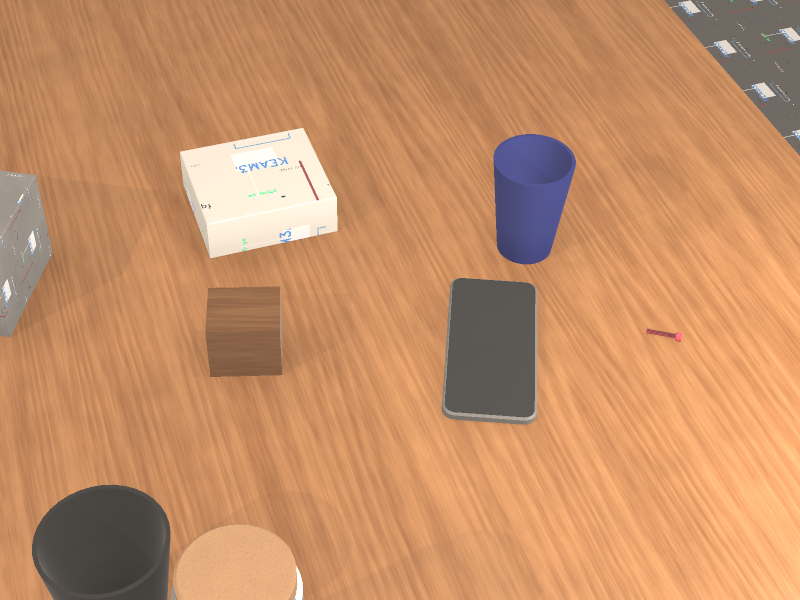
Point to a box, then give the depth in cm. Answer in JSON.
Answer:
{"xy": [258, 192], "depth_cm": 116.1}

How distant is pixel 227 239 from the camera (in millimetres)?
1150

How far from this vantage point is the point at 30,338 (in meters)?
1.088

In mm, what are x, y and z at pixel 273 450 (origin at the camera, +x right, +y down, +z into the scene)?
(-96, 114, 1014)

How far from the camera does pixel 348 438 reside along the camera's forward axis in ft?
3.358

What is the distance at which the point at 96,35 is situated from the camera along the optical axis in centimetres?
139.1

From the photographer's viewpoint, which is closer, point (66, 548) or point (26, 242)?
point (66, 548)

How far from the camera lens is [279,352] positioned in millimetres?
1048

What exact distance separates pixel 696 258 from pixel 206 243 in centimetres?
42.7

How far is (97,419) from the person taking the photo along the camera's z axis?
1.030m

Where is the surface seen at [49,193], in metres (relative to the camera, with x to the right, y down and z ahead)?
(-0.317, -0.096, 1.214)

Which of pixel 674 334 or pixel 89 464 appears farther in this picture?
pixel 674 334

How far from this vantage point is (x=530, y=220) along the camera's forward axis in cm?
112.0

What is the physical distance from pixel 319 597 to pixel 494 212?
1.403 ft

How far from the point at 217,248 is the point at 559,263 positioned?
296 millimetres

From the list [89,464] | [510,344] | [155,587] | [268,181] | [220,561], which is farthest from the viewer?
[268,181]

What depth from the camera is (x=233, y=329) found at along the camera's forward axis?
3.379ft

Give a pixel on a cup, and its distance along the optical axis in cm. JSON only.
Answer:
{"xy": [527, 202], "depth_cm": 110.4}

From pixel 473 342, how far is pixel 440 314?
0.155 ft
